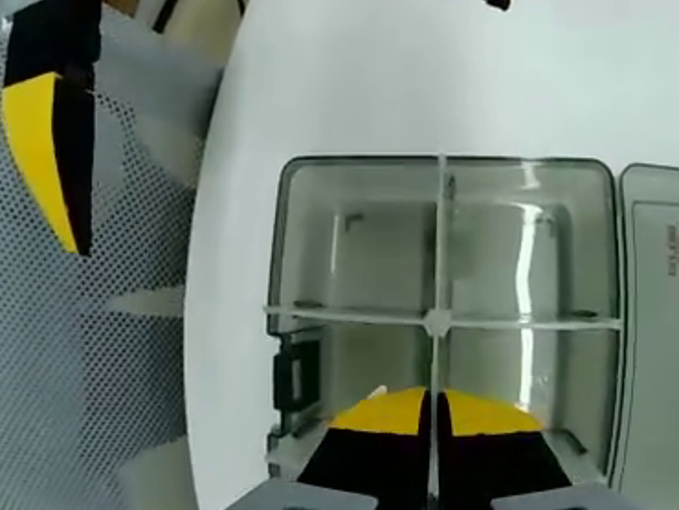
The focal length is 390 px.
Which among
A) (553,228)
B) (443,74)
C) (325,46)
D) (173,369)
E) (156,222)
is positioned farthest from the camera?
(173,369)

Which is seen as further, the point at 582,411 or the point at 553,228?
the point at 553,228

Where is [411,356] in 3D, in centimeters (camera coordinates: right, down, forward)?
(2.9, 4.3, 15.8)

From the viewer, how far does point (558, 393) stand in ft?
0.444

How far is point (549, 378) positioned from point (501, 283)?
4.6 cm

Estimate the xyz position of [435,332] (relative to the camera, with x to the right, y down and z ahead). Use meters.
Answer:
(0.027, 0.023, 0.110)

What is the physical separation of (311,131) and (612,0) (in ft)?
0.619

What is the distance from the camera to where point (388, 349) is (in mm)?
162

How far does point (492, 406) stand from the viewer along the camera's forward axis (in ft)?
0.299

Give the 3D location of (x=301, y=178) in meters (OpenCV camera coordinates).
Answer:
(-0.014, -0.027, 0.137)

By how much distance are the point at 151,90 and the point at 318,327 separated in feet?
0.532

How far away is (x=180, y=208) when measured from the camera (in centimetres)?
23.1

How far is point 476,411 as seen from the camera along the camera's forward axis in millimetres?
90

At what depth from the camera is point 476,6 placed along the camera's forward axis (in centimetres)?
17.0

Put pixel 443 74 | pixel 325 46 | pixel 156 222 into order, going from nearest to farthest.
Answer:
pixel 443 74, pixel 325 46, pixel 156 222

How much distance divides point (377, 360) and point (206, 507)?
14.6cm

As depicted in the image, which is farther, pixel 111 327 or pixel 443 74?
pixel 111 327

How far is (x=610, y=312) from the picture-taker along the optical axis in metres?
0.103

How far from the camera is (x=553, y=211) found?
0.146 m

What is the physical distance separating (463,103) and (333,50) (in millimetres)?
80

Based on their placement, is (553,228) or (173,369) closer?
(553,228)

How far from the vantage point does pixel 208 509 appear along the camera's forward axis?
184 mm

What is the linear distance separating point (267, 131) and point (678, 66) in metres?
0.228
